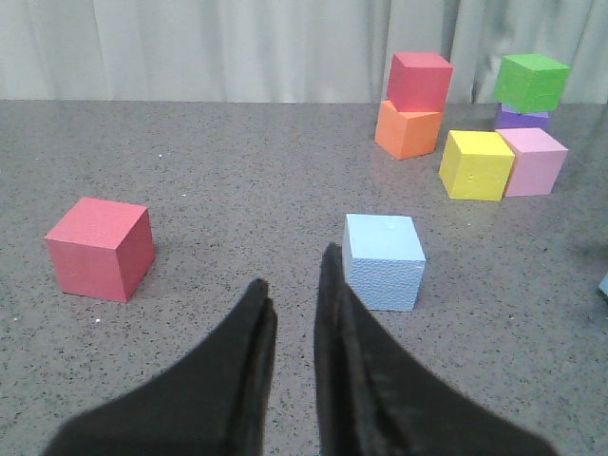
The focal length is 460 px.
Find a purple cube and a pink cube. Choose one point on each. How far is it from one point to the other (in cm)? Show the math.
Purple cube: at (507, 118), depth ≈ 63.5 cm
Pink cube: at (100, 246), depth ≈ 36.6 cm
Gap in the image plane ≈ 46.0 cm
Depth gap = 63.5 - 36.6 = 26.9 cm
Distance = √(gap in the image plane² + depth gap²) = √(46.0² + 26.9²) = 53.3 cm
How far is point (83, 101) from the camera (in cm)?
73.9
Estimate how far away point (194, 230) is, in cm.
48.7
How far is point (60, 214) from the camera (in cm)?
49.9
